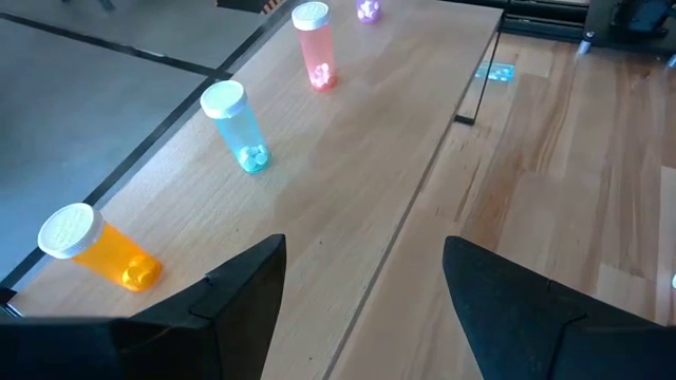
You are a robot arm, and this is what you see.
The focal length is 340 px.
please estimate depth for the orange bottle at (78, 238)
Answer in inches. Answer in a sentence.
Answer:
The range from the camera to the orange bottle at (78, 238) is 6.2 inches.
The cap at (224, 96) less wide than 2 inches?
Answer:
Yes
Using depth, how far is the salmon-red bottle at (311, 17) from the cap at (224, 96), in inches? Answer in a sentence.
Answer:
The segment joining the salmon-red bottle at (311, 17) and the cap at (224, 96) has a length of 3.6 inches.
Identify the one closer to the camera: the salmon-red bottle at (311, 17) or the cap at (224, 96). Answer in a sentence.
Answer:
Looking at the salmon-red bottle at (311, 17) and the cap at (224, 96), what sits nearer the lens is the cap.
